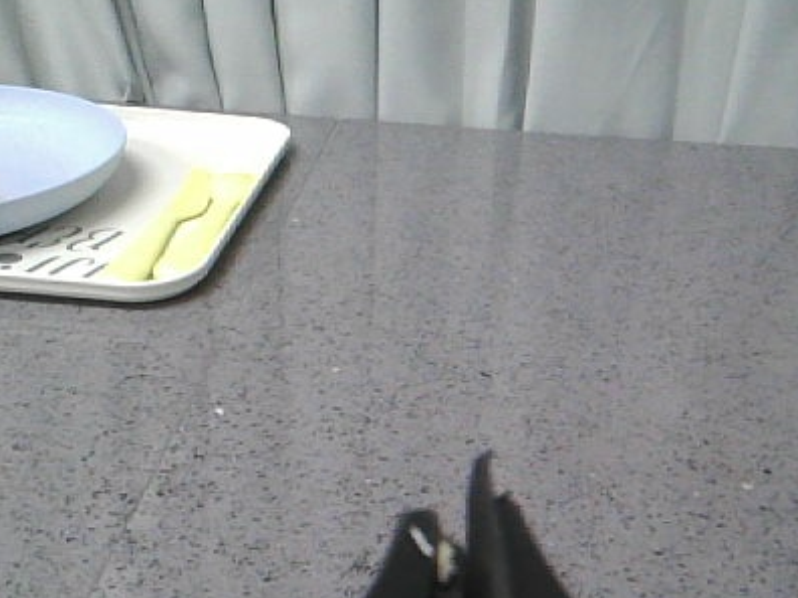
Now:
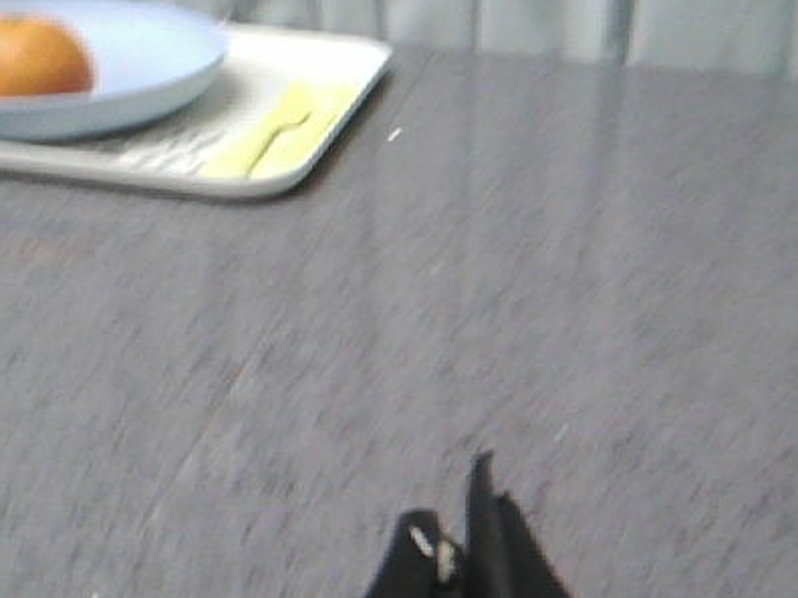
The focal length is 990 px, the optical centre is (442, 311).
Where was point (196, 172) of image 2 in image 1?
[97, 273]
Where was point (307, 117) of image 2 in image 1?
[208, 207]
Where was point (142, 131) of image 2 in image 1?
[40, 231]
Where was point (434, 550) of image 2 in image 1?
on the gripper
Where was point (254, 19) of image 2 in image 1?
[154, 98]
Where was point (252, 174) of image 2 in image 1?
[155, 272]
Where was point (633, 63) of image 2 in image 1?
[528, 131]
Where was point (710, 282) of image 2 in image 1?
[601, 366]
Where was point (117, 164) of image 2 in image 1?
[15, 270]
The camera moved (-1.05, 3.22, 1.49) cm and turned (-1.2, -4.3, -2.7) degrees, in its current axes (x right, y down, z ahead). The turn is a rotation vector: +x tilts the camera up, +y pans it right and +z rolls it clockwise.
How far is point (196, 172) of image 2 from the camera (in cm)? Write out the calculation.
In image 1: (97, 273)
Lens distortion: small
Without the rotation = (97, 273) rotated by (1.2, 4.3, 2.7) degrees = (181, 239)
Disparity in y = 239 − 172 = 67 px
Pixels from centre = 239 − 311 = -72 px
Depth = (focal length × move down − pixels from centre × move ahead) ÷ disparity = (990 × 3.22 − (-72) × 1.49) ÷ 67 = (3187.8 − (-107.28)) ÷ 67 = 3295.08 ÷ 67 = 49.2 cm
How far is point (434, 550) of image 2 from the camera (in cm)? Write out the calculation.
In image 1: it moves with the camera, so can't triangulate
Depth ≈ 10.0 cm
